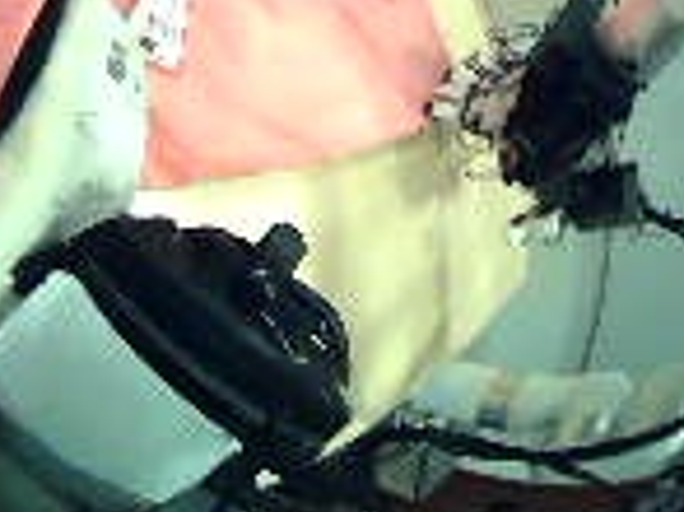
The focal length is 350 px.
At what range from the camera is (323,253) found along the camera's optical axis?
0.330m

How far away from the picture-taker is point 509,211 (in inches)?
26.69

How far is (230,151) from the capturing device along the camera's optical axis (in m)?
0.223

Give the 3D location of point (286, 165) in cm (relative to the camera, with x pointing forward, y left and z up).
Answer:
(26.1, 4.0, 6.4)

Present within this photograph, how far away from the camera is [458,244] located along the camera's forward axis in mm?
528

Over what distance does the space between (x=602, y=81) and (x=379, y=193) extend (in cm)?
22.1

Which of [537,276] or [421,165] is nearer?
[421,165]

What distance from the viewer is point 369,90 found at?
305 mm

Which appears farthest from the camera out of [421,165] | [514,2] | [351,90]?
[514,2]

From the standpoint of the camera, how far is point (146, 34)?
0.145 metres

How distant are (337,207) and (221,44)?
0.579 feet

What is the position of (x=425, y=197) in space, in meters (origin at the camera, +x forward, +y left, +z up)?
(0.433, -0.096, 0.062)

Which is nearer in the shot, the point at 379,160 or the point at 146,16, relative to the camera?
the point at 146,16

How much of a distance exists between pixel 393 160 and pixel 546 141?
15.6 centimetres

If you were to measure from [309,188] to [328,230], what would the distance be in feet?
0.149

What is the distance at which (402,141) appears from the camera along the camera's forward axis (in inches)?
14.78

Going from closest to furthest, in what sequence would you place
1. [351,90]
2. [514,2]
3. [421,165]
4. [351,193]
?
1. [351,90]
2. [351,193]
3. [421,165]
4. [514,2]

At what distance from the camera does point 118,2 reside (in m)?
0.134

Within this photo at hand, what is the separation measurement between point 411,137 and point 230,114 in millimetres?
233

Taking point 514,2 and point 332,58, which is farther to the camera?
point 514,2

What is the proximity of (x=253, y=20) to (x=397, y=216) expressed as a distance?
0.842 ft

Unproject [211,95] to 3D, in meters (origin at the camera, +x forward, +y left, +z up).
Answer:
(0.198, 0.081, 0.091)

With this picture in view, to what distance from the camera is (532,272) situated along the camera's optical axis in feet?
4.263
